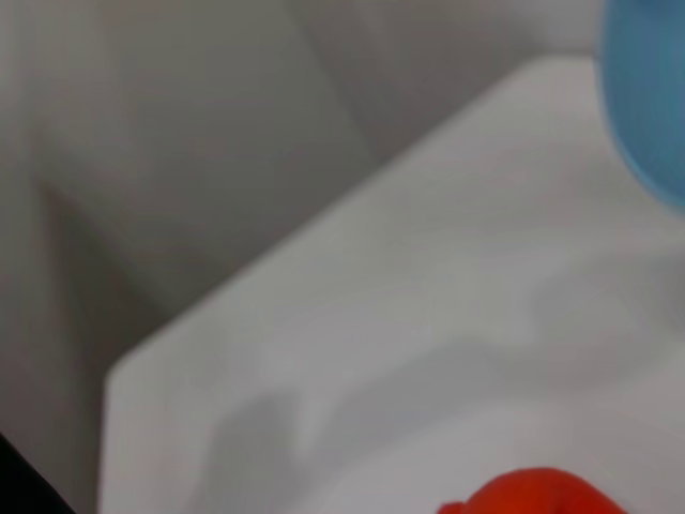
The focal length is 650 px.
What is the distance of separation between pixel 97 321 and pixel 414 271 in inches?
38.65

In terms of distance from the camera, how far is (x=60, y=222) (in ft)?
3.94

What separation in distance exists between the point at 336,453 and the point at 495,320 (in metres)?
0.14

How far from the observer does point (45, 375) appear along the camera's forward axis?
129.7 centimetres

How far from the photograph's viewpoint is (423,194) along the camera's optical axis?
61.7 centimetres

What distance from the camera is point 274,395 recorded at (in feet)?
1.71

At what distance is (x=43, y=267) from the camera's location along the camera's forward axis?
4.063 ft

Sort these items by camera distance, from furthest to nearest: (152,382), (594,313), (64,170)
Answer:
1. (64,170)
2. (152,382)
3. (594,313)

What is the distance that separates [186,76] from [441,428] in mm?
864

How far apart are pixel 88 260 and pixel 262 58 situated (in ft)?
1.69

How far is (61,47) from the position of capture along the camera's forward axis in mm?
1024

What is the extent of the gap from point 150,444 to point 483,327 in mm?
306

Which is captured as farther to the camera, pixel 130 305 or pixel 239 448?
pixel 130 305

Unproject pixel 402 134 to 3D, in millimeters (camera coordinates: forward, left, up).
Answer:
(1077, -88, 206)

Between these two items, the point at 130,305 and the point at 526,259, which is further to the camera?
the point at 130,305

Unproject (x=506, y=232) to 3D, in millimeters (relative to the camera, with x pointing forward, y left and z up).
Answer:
(511, -124, 20)

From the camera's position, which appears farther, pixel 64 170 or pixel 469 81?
pixel 64 170

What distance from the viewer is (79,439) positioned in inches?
53.95

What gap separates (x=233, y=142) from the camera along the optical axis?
1.20m

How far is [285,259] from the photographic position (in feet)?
2.17

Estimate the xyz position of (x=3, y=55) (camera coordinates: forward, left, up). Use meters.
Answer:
(1.036, 0.549, 0.323)

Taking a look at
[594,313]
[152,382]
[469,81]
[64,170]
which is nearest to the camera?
[594,313]

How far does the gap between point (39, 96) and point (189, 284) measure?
0.45m
